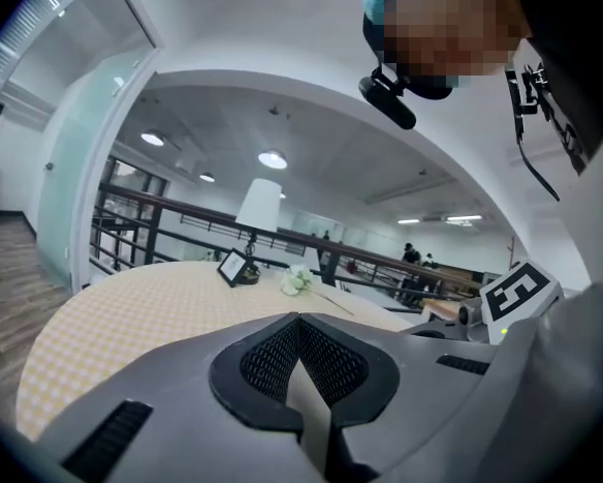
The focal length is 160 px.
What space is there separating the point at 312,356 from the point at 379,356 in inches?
1.91

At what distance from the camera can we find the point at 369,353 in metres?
0.064

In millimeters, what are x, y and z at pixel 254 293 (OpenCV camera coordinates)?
(-150, 167, 475)

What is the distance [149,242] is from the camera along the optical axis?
0.827 m

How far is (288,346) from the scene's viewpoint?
92 millimetres

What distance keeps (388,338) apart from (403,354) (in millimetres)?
12

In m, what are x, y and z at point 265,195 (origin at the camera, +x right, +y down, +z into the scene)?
(-0.124, -0.159, 0.520)

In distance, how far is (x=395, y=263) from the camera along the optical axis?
1.154 m

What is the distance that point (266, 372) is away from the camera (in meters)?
0.073

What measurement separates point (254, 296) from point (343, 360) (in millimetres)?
435

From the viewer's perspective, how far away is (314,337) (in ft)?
0.301

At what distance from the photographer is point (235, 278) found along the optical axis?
0.468 m

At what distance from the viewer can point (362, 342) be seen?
0.071 m

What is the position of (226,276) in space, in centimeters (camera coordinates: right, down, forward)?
(-25.3, 12.1, 49.0)

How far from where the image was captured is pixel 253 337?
75mm
